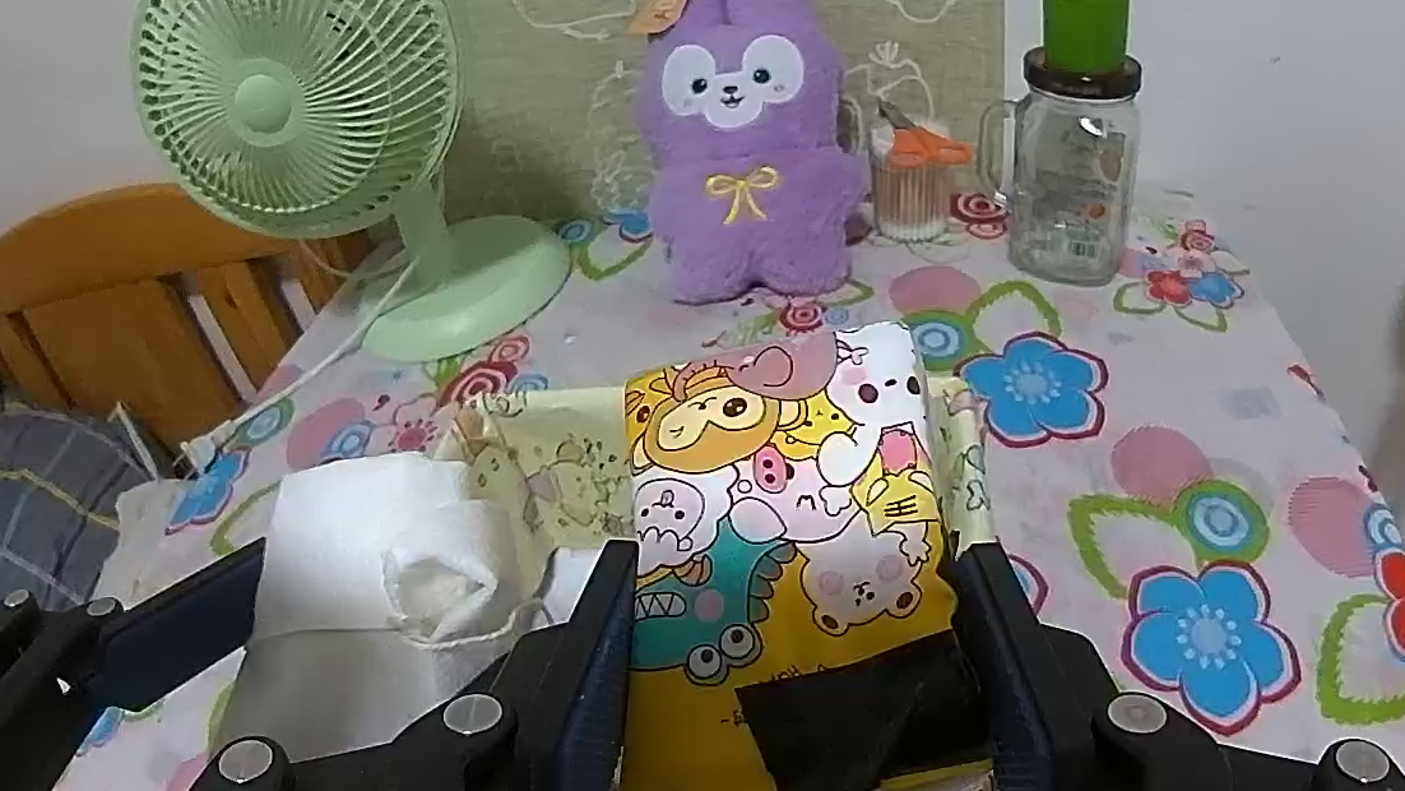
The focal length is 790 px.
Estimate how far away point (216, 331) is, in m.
0.713
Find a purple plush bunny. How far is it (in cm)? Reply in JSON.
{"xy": [755, 189], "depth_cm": 46.9}
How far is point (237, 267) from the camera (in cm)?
63.1
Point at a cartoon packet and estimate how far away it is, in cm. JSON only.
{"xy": [797, 667], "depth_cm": 9.7}
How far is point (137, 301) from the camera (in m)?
0.658
